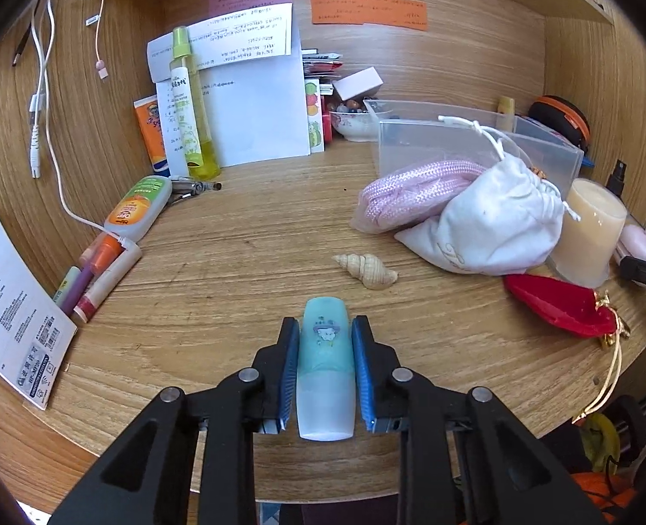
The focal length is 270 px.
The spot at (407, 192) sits 14.3 cm from the camera.
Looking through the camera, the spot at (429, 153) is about 22.0 cm away.
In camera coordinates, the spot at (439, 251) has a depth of 14.6 cm.
